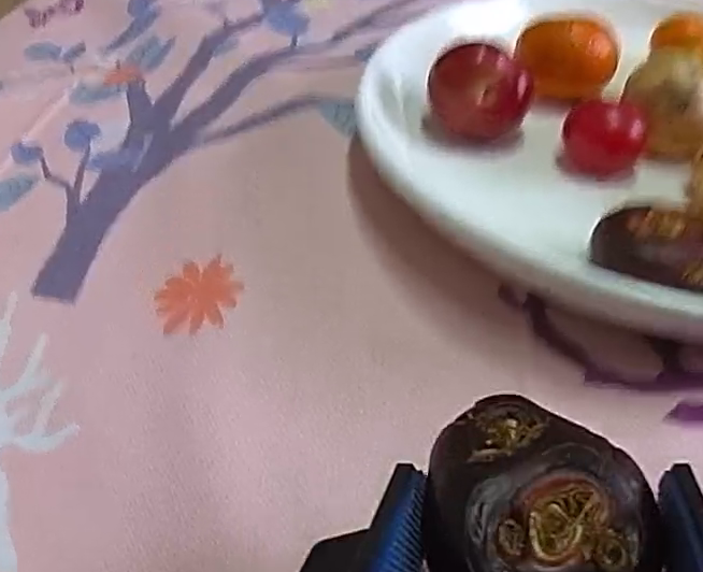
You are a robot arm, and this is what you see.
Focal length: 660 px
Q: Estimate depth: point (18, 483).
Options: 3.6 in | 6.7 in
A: 6.7 in
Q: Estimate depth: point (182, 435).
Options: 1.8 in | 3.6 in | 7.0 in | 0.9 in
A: 7.0 in
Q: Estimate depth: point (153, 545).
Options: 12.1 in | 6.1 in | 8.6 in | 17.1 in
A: 6.1 in
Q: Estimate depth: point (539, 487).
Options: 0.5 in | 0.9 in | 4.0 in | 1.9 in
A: 4.0 in
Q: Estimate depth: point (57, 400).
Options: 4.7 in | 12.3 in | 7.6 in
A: 7.6 in
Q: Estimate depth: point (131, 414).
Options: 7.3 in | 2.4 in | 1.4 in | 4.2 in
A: 7.3 in
